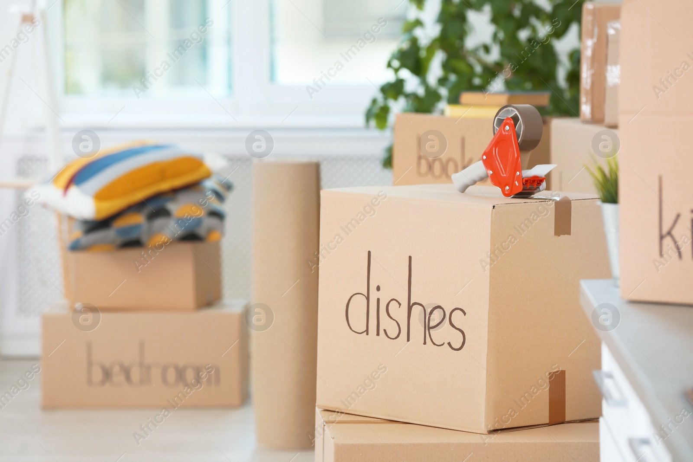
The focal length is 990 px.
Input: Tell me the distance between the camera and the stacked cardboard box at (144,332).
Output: 2.95 meters
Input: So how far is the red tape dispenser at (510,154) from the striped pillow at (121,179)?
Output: 1.42 meters
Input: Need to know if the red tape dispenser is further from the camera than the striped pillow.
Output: no
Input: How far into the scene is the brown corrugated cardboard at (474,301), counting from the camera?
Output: 1.77 meters
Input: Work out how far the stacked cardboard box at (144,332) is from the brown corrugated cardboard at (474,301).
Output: 1.45 meters
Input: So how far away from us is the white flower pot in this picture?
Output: 1.58 meters
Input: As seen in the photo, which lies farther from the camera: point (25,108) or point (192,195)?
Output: point (25,108)
